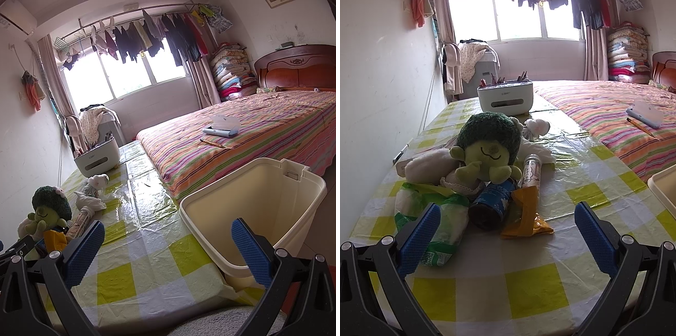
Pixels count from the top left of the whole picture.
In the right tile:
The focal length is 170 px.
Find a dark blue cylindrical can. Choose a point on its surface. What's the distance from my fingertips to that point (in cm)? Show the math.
Where the fingertips would meet: at (506, 202), depth ≈ 13.1 cm
Dark blue cylindrical can: at (492, 207), depth ≈ 18.8 cm
Forward = object depth - fingertip depth = 18.8 - 13.1 = 5.7 cm
Right of the fingertips ≈ -1.6 cm
Down from the fingertips ≈ 2.0 cm
Straight-line distance = √(forward² + right² + down²) = √(5.7² + (-1.6)² + 2.0²) = 6.2 cm
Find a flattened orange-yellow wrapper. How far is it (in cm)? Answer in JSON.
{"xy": [525, 215], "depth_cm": 17.4}
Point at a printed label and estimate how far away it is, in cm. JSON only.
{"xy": [532, 172], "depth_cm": 26.4}
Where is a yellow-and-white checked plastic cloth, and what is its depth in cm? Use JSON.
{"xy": [533, 289], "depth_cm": 13.4}
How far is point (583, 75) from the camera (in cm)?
257.4
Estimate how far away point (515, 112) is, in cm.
59.8
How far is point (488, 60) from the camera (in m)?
1.904
